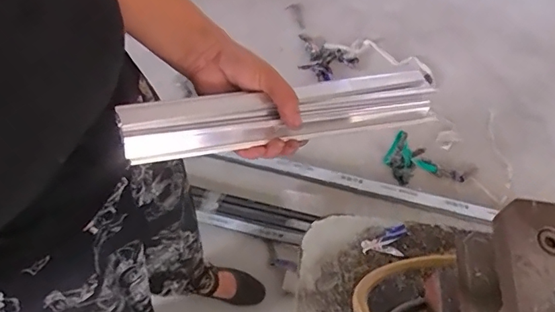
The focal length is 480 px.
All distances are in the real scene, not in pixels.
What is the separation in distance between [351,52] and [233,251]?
3.081 ft

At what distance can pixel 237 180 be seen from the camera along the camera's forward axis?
1528 millimetres

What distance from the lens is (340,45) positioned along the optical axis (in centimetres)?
187.8

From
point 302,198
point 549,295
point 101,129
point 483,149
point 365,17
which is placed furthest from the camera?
point 365,17

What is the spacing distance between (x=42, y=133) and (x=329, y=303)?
1.144 ft

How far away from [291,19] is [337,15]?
0.630 ft

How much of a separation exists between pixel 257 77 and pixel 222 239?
101.4 centimetres

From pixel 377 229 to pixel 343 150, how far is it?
1.11 meters

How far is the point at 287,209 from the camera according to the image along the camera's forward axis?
1.48m

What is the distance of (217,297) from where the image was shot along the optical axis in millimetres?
1328

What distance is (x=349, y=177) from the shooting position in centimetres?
158.0

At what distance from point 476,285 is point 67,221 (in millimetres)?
354

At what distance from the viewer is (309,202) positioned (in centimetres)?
150.4

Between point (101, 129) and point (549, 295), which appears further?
point (101, 129)

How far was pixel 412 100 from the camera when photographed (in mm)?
537

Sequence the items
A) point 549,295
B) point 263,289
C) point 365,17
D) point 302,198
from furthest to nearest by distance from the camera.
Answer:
point 365,17, point 302,198, point 263,289, point 549,295

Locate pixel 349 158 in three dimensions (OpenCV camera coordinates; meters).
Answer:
(0.250, 0.009, 1.672)

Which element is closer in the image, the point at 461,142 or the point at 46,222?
the point at 46,222

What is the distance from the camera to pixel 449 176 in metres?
1.65

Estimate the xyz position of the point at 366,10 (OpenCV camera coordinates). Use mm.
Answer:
(385, -630, 2063)

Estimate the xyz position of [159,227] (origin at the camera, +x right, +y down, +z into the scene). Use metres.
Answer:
(-0.184, 0.112, 0.749)

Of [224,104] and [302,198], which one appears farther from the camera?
[302,198]

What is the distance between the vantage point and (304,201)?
1.51 metres
